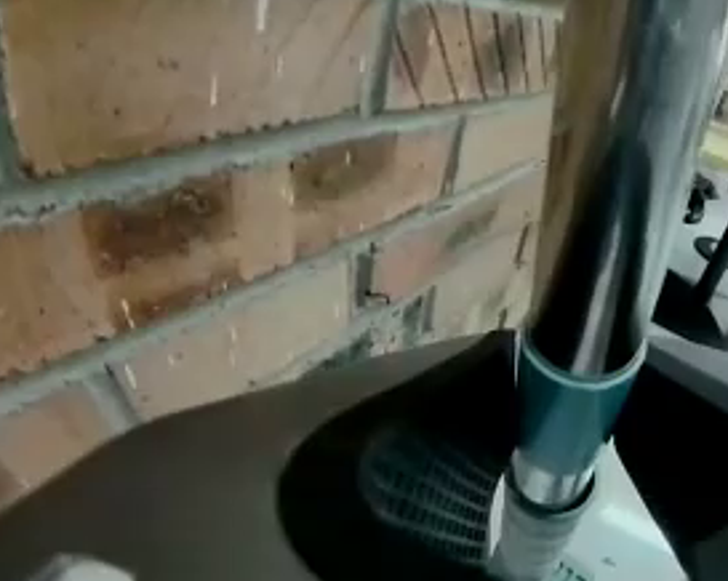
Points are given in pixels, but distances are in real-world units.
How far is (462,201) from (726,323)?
5.360ft

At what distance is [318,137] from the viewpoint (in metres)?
0.150

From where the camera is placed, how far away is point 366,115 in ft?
0.513

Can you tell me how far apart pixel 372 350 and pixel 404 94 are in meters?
0.160

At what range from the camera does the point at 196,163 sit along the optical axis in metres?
0.129

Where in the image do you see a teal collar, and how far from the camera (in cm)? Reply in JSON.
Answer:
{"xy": [569, 406], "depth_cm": 8.3}

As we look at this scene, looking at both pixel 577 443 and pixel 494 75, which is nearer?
pixel 577 443

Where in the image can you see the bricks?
(100, 89)

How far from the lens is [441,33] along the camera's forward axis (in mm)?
148

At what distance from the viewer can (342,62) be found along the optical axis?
0.440ft

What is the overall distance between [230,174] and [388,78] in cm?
6.9

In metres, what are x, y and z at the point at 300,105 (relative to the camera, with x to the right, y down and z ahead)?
(-0.025, -0.060, 0.137)

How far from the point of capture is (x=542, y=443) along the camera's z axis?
3.83 inches

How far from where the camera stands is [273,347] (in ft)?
0.676

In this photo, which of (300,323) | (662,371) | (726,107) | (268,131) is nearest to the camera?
(662,371)

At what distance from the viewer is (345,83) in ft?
0.463

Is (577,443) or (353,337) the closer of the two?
(577,443)

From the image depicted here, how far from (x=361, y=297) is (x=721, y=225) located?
8.119 ft

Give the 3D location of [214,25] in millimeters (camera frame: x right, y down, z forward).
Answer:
(-48, -67, 104)
